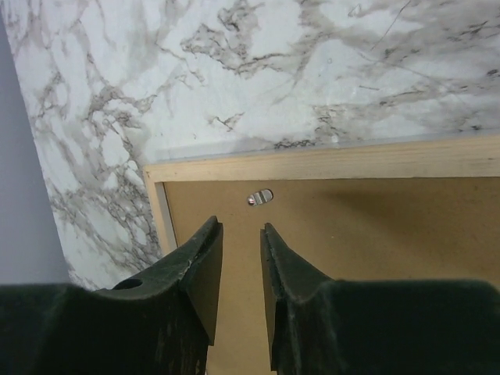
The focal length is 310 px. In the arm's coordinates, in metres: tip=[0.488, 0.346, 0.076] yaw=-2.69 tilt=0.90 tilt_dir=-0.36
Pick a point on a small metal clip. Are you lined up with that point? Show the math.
Small metal clip: pixel (261, 197)
Going straight down, the gripper lands at: (292, 206)
Error right in the picture ≈ -0.022 m
Error up in the picture ≈ 0.002 m
Picture right, in the arm's axes = (cos(yaw), sin(yaw)) = (cos(-2.69), sin(-2.69)) = (-0.900, -0.436)
Picture up, in the arm's axes = (-sin(yaw), cos(yaw)) = (0.436, -0.900)
Move = error right * picture right + error up * picture up = -0.022 * (-0.900, -0.436) + 0.002 * (0.436, -0.900) = (0.021, 0.008) m
New position = tip + move = (0.488, 0.346) + (0.021, 0.008) = (0.509, 0.354) m
Distance to move = sqrt(0.021^2 + 0.008^2) = 0.022 m
Lined up (within 0.02 m)? 0.022 >= 0.02, so no
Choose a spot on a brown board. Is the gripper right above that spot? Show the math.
Brown board: pixel (408, 228)
Going straight down, the gripper lands at: (292, 206)
Error right in the picture ≈ 0.063 m
Error up in the picture ≈ 0.002 m
Picture right, in the arm's axes = (cos(yaw), sin(yaw)) = (cos(-2.69), sin(-2.69)) = (-0.900, -0.436)
Picture up, in the arm's axes = (-sin(yaw), cos(yaw)) = (0.436, -0.900)
Move = error right * picture right + error up * picture up = 0.063 * (-0.900, -0.436) + 0.002 * (0.436, -0.900) = (-0.056, -0.029) m
New position = tip + move = (0.488, 0.346) + (-0.056, -0.029) = (0.432, 0.317) m
Distance to move = sqrt((-0.056)^2 + (-0.029)^2) = 0.063 m
Lined up (within 0.02 m)? 0.063 >= 0.02, so no
